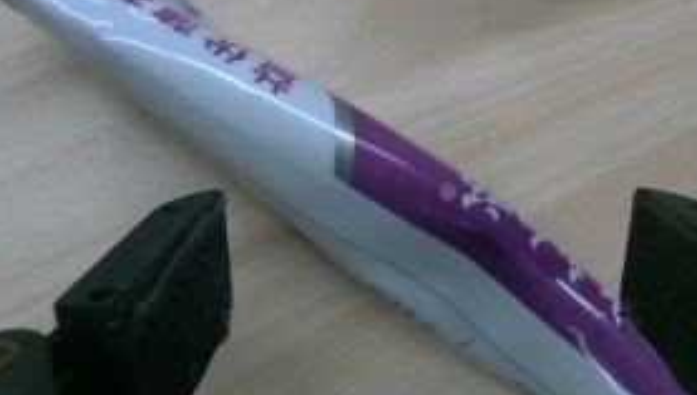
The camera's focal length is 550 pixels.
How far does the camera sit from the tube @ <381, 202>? ~10.9 cm
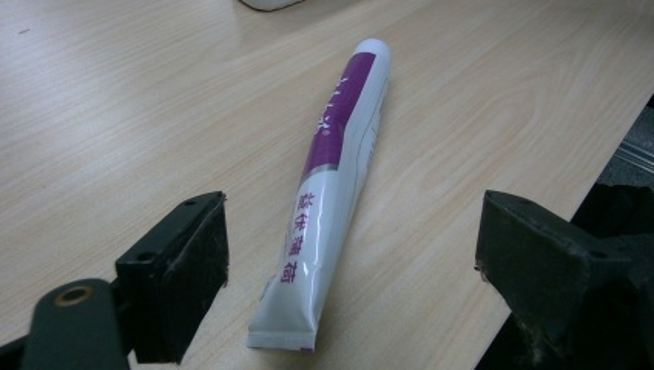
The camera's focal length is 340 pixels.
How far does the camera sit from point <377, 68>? ~20.2 cm
